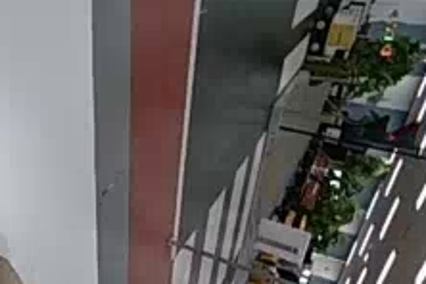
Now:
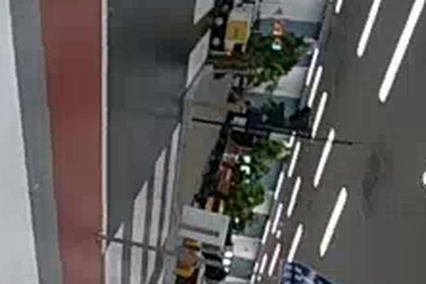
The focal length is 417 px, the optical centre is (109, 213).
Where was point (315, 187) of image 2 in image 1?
[417, 210]
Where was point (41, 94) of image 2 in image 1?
[124, 96]
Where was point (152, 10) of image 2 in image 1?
[248, 12]
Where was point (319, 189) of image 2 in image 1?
[422, 213]
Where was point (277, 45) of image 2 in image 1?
[386, 51]
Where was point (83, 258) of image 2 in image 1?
[150, 262]
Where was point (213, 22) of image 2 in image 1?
[314, 25]
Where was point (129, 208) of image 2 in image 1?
[203, 216]
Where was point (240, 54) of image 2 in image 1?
[342, 61]
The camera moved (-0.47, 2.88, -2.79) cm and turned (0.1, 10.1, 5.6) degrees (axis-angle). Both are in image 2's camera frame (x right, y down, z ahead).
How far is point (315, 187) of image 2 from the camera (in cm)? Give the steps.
Match in image 1: (417, 210)
Lens distortion: too large to triangulate
Depth by eye ≈ 845.6 cm
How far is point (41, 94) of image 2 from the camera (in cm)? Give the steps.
Match in image 1: (124, 96)
Lens distortion: small
Corrected for the turn = (124, 96) rotated by (-0.1, -10.1, -5.6) degrees = (39, 98)
Parallax in y = 98 - 94 = 4 px, too small to triangulate
Depth by eye ≈ 221.8 cm
